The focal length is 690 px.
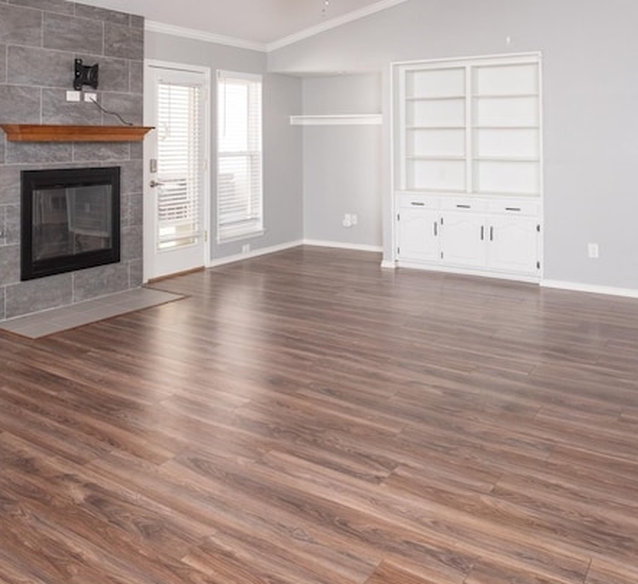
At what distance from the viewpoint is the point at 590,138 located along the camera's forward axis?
21.3 ft

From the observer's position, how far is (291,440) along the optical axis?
3316 mm

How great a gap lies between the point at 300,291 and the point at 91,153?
2288 mm

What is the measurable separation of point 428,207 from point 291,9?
2546mm

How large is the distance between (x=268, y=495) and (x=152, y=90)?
5067 millimetres

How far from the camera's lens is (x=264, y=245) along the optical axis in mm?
8712

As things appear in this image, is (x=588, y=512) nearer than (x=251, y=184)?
Yes

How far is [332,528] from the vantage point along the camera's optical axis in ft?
8.44

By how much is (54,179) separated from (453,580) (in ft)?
15.6

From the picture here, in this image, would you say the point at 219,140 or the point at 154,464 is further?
the point at 219,140

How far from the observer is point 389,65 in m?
7.56

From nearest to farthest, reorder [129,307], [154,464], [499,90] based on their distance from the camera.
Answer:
[154,464]
[129,307]
[499,90]

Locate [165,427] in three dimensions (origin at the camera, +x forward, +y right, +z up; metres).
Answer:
(3.43, -0.77, -0.68)

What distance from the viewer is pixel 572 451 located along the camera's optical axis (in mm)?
3239

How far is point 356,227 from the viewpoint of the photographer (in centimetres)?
910

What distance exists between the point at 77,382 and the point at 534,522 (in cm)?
268

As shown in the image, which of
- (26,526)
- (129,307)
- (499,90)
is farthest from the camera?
(499,90)

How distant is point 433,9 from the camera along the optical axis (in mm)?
7177

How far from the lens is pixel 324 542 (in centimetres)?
248

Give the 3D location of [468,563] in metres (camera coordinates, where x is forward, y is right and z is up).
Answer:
(2.38, 0.50, -0.92)

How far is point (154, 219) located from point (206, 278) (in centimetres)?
83

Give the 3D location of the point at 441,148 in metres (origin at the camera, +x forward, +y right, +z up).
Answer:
(7.83, 1.38, 1.62)

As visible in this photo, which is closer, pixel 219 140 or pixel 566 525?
pixel 566 525
